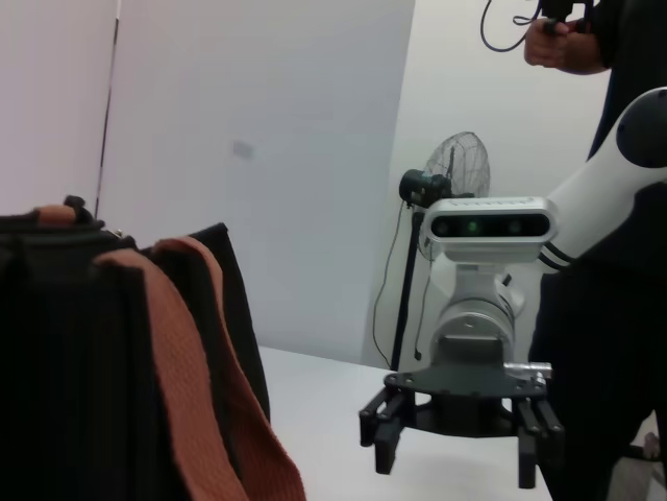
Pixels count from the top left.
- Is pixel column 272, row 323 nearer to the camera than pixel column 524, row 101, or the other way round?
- Pixel column 272, row 323.
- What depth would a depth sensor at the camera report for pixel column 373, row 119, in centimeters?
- Approx. 83.3 centimetres.
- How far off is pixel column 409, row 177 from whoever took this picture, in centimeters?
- Approx. 246.1 centimetres.
